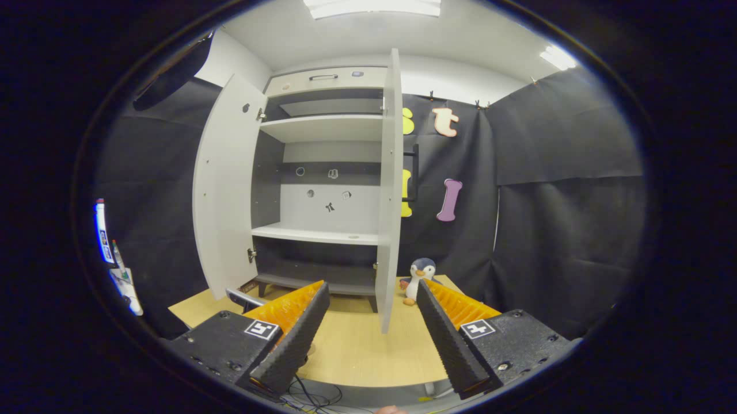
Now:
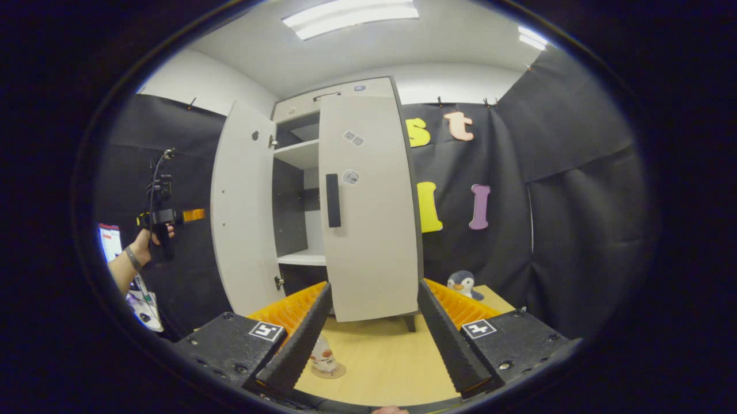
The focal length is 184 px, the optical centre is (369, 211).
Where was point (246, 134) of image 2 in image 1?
[237, 106]
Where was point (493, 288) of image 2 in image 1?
[453, 279]
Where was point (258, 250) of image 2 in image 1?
[235, 222]
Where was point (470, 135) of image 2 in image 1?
[453, 132]
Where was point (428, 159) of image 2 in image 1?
[408, 148]
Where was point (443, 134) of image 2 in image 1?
[427, 127]
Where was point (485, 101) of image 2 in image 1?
[476, 102]
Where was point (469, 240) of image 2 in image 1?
[435, 229]
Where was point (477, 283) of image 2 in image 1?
[437, 271]
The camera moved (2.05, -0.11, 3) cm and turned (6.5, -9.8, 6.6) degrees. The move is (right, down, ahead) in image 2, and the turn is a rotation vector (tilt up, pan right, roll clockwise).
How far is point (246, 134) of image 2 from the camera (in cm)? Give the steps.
In image 1: (237, 106)
Lens distortion: too large to triangulate
Depth: about 44.6 cm
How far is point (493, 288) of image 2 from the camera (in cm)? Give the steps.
In image 1: (453, 279)
Lens distortion: too large to triangulate
Depth: about 92.1 cm
